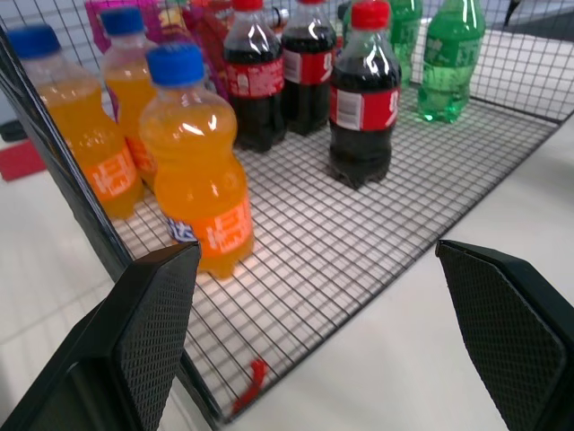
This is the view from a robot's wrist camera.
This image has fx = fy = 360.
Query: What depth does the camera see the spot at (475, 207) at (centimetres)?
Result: 31.0cm
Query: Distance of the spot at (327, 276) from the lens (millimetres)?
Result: 263mm
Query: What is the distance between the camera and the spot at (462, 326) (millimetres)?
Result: 92mm
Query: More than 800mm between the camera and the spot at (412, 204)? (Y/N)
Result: N
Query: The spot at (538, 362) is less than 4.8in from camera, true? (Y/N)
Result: Y
